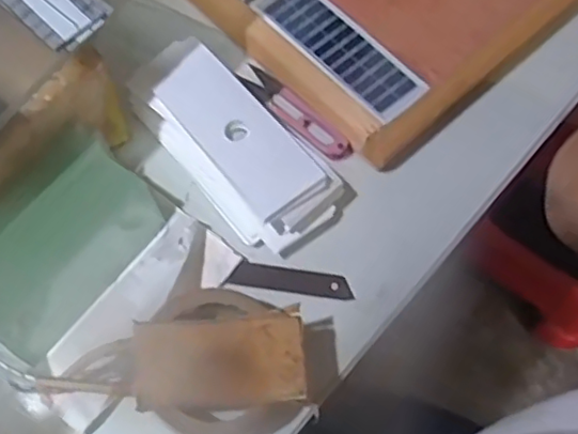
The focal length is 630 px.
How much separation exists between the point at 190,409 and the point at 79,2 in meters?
0.250

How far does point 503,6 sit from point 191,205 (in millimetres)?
304

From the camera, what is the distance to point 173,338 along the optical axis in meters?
0.356

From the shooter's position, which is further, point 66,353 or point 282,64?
point 282,64

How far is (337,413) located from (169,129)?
0.762 meters

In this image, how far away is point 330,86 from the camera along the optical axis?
491 mm

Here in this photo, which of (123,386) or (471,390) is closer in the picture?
(123,386)

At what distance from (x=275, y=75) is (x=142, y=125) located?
0.109 m

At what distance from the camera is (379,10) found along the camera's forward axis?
557 millimetres

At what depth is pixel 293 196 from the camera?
0.428 meters

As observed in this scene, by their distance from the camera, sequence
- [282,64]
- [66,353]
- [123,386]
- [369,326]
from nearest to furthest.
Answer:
[123,386] → [66,353] → [369,326] → [282,64]

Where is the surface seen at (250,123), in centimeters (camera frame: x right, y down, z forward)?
(-2.8, -6.2, 44.3)

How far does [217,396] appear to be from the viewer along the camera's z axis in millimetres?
350

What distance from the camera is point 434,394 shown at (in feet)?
3.744

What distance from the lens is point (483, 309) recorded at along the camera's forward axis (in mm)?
1251

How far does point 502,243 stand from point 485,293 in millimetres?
204

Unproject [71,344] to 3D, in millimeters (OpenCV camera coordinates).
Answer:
(-144, 84, 394)

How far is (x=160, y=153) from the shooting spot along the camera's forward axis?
1.540ft

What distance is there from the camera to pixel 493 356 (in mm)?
1200

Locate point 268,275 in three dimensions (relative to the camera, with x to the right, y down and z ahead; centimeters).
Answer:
(-1.5, 4.1, 43.8)

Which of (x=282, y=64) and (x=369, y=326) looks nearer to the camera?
(x=369, y=326)

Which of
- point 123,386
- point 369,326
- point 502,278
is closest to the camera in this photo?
point 123,386

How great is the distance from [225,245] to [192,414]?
0.129 metres
